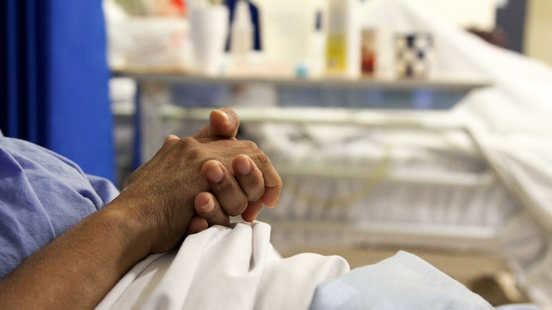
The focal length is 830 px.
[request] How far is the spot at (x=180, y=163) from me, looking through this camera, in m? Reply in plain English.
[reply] 0.9 meters or so.
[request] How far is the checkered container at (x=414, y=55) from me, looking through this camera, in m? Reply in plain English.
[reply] 1.7 meters or so.
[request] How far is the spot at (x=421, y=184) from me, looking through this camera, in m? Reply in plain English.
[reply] 1.8 meters or so.
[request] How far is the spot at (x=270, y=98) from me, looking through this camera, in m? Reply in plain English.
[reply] 1.8 meters or so.
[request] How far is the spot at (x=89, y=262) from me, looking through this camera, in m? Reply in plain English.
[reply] 0.8 meters or so.
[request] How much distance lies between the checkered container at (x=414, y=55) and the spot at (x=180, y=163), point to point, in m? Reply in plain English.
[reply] It comes to 1.0 meters.
